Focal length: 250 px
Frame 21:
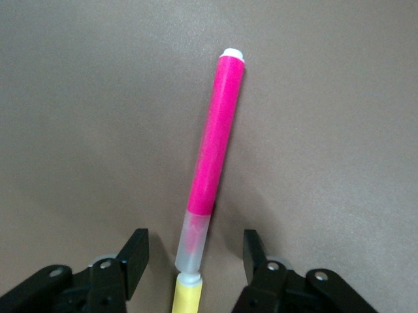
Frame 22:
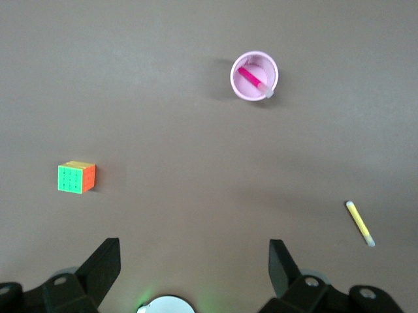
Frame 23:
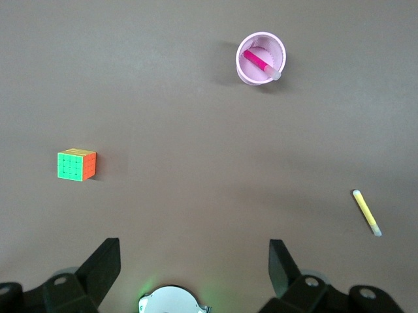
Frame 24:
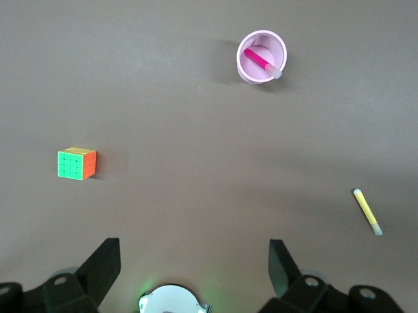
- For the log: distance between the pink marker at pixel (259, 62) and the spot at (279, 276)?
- About 0.445 metres.
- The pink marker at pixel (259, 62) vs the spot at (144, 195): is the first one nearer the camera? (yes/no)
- Yes.
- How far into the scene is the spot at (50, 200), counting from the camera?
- About 0.653 metres.
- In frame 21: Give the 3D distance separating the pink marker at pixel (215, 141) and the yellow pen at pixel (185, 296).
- About 0.092 metres.
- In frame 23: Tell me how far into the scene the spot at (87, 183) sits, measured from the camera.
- About 0.636 metres.
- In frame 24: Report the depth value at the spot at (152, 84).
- About 0.572 metres.
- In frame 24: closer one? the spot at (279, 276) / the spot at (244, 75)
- The spot at (279, 276).
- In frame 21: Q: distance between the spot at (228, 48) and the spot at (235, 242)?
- About 0.117 metres.
